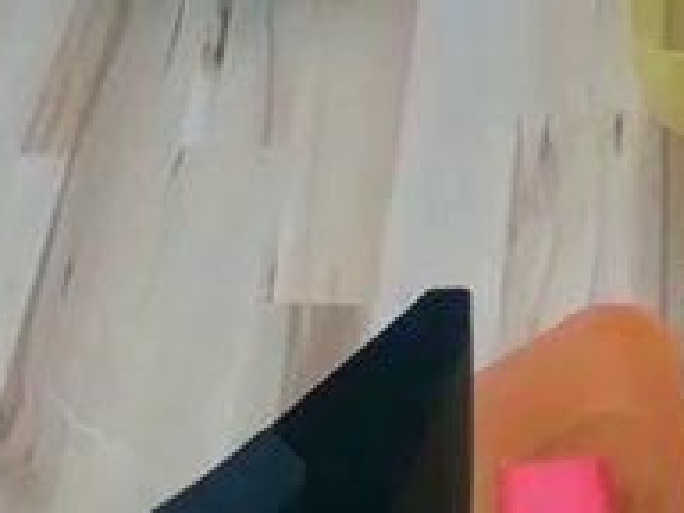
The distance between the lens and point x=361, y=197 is 43 centimeters.
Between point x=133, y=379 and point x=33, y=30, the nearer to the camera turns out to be point x=133, y=379.
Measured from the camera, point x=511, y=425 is 38 centimeters away.
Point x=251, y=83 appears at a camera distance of 46 centimeters.
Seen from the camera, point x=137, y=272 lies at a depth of 44 centimeters.
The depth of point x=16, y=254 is 46 centimeters.
